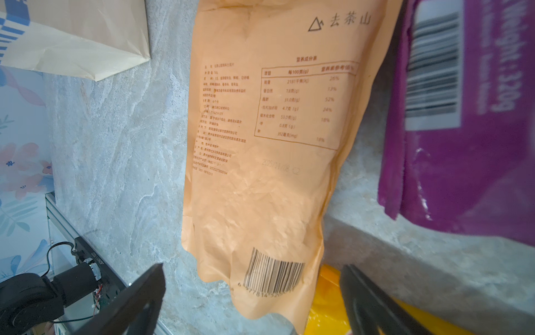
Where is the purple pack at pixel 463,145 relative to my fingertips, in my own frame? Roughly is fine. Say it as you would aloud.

eight centimetres right, then six centimetres up, then one centimetre forward

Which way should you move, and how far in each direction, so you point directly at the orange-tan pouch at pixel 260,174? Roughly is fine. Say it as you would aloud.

zero centimetres right, then two centimetres up

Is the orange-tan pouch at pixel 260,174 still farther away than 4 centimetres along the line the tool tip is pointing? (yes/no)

yes

